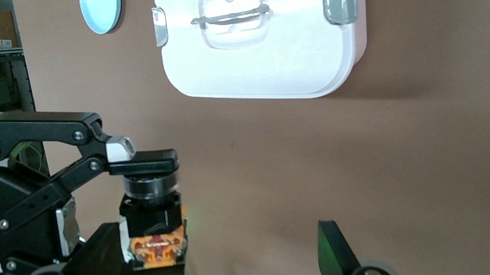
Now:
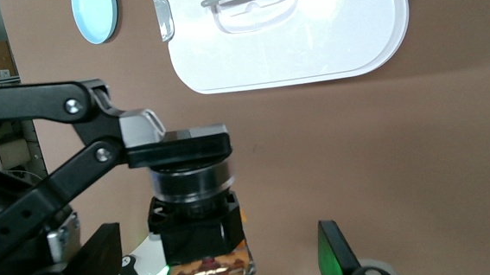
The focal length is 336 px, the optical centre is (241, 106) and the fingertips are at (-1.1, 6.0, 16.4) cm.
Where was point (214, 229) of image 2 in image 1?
[161, 217]
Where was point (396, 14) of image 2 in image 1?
[343, 53]
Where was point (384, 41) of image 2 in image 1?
[332, 74]
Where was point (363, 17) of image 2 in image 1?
[318, 52]
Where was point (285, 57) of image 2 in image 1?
[256, 75]
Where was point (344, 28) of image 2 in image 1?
[304, 58]
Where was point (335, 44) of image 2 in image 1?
[296, 70]
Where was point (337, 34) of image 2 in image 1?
[298, 62]
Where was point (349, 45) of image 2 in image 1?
[307, 73]
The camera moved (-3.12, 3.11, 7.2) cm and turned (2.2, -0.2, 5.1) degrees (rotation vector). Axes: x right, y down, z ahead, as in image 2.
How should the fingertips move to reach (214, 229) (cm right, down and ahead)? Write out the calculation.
Same point in image 1: (161, 217)
Lens distortion: small
Without the rotation = (161, 217) rotated by (-2.2, 0.2, -5.1) degrees = (172, 238)
Parallax in x = 172 − 214 = -42 px
Pixels from centre = 172 − 241 = -69 px
Depth = (focal length × move right − pixels from centre × move ahead) / parallax = (336 × (-3.12) − (-69) × 7.2) / (-42) = (-1048.32 − (-496.8)) / (-42) = -551.52 / (-42) = 13.1 cm
Right of the camera = (x − centre x) × depth / focal length = (214 − 241) × 13.1 / 336 = -1.1 cm
Down from the camera = (y − centre y) × depth / focal length = (229 − 106) × 13.1 / 336 = 4.8 cm
Offset = (right, down, depth) − fingertips = (-1.1, 4.8, 13.1) − (-1.1, 6.0, 16.4) = (0.0, -1.2, -3.3) cm
Between the fingers? maybe
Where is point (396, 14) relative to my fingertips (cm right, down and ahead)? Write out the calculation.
Same point in image 1: (343, 53)
Lens distortion: small
Without the rotation = (343, 53) rotated by (-2.2, 0.2, -5.1) degrees = (339, 57)
Parallax in x = 339 − 396 = -57 px
Pixels from centre = 339 − 241 = 98 px
Depth = (focal length × move right − pixels from centre × move ahead) / parallax = (336 × (-3.12) − 98 × 7.2) / (-57) = (-1048.32 − 705.6) / (-57) = -1753.92 / (-57) = 30.8 cm
Right of the camera ≈ 14.4 cm
Down from the camera ≈ -8.5 cm
Offset = (right, down, depth) − fingertips = (14.4, -8.5, 30.8) − (-1.1, 6.0, 16.4) = (15.5, -14.5, 14.4) cm
Between the fingers? no
